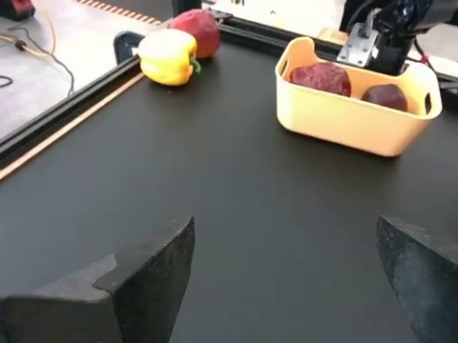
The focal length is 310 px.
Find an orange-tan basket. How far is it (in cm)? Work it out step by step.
Location: (358, 105)
Edge pixels: (276, 80), (436, 118)
Span in the image = sqrt((436 - 276)^2 + (118 - 80)^2) = 164 px
Real span ≈ 19.2 cm
Distance from the camera = focal length * real span / span in the image = 310 * 19.2 / 164 = 36.3 cm
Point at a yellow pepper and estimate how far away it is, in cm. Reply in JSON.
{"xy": [169, 57], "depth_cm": 43.7}
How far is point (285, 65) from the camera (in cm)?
42.6
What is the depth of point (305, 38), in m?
0.448
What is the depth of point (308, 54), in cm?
45.7
